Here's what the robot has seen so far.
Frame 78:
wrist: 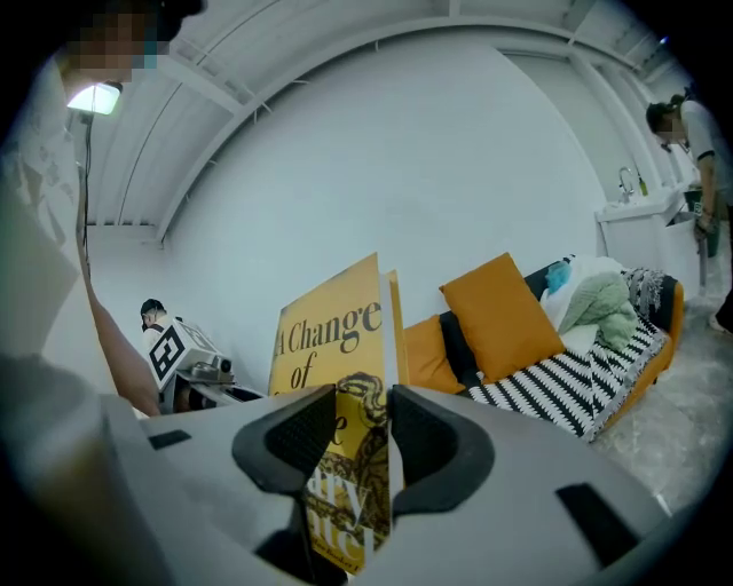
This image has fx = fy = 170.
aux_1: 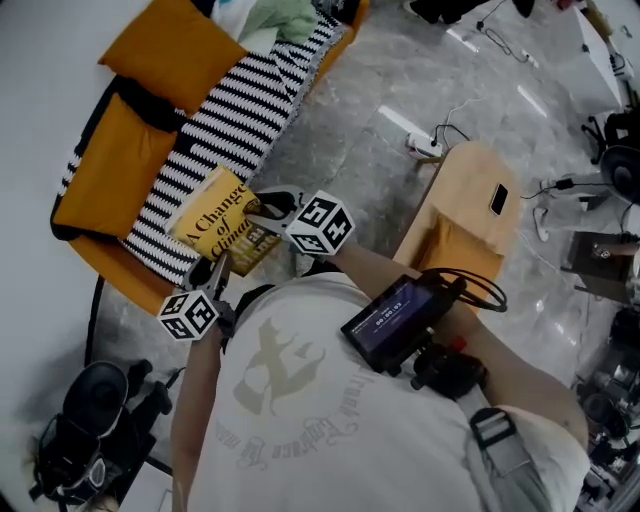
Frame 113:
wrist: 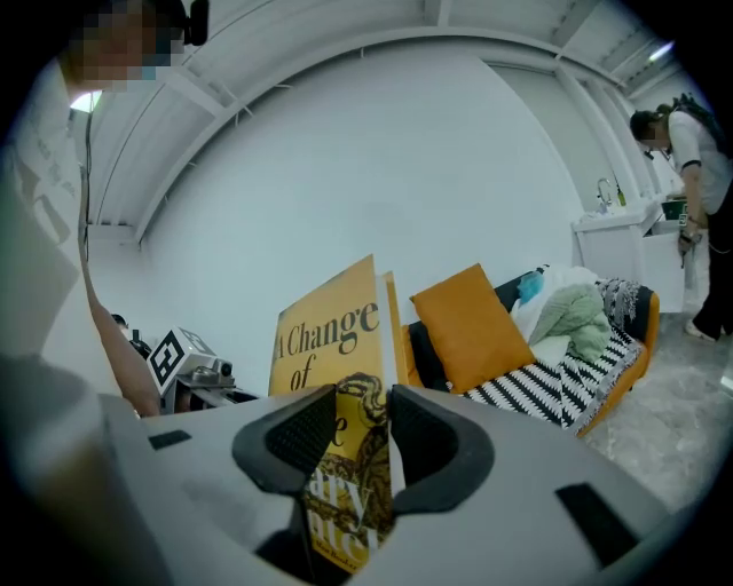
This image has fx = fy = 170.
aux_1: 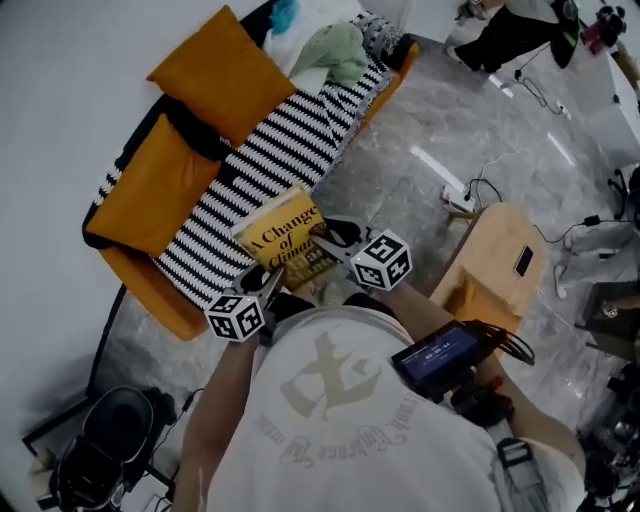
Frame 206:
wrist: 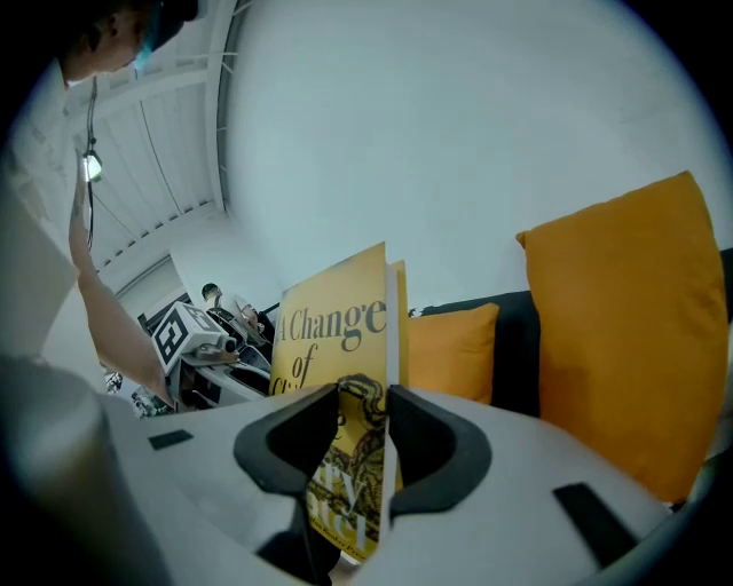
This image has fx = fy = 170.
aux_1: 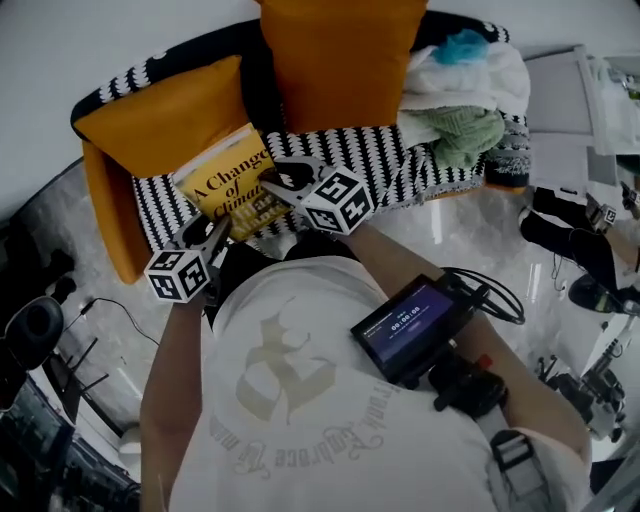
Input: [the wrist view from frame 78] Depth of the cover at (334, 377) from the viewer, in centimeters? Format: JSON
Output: {"estimate_cm": 11.8}
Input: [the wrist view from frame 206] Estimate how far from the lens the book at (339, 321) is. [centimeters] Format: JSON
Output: {"estimate_cm": 12.2}
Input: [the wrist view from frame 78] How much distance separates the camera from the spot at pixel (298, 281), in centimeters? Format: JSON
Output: {"estimate_cm": 106.5}
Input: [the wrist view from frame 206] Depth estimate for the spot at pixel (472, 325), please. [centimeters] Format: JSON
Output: {"estimate_cm": 32.7}
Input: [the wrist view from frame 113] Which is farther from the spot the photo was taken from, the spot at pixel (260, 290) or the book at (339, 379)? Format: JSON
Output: {"estimate": "spot at pixel (260, 290)"}
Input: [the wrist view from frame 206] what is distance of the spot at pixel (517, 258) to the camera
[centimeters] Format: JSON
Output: {"estimate_cm": 33.5}
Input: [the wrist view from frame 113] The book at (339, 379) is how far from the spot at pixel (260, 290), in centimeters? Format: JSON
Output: {"estimate_cm": 115.5}
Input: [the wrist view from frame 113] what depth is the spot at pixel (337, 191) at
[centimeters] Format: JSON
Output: {"estimate_cm": 92.3}
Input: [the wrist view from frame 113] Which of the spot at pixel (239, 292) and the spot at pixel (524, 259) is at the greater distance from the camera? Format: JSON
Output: {"estimate": "spot at pixel (239, 292)"}
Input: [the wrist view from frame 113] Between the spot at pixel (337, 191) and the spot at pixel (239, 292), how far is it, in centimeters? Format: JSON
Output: {"estimate_cm": 94.3}
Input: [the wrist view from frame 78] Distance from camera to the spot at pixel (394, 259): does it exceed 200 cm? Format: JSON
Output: {"estimate": false}
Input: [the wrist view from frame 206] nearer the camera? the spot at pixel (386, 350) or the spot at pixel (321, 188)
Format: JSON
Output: {"estimate": "spot at pixel (386, 350)"}
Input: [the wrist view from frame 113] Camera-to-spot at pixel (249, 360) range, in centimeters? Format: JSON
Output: {"estimate_cm": 111.3}
